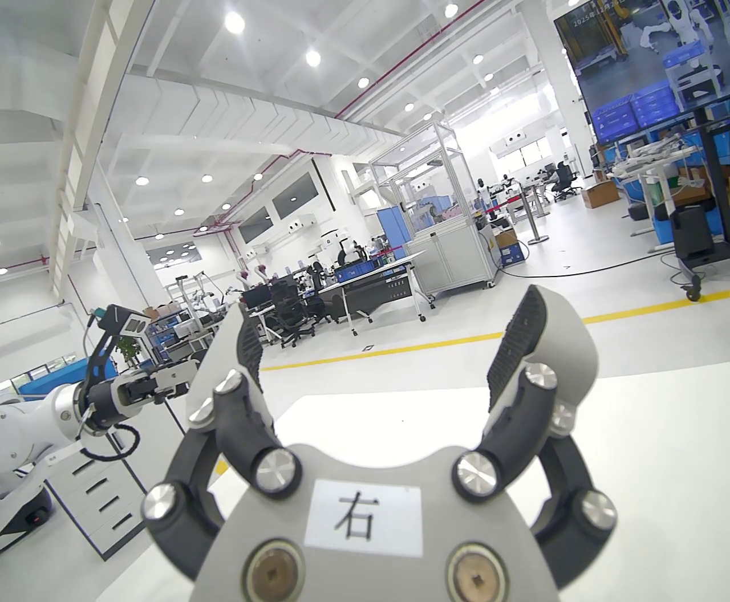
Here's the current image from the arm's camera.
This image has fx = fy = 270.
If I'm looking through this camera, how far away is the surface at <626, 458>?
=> 0.29 metres
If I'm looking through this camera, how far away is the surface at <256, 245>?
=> 6.46 metres
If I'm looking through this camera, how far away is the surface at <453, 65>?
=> 5.48 metres
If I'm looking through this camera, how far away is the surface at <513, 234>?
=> 3.76 metres
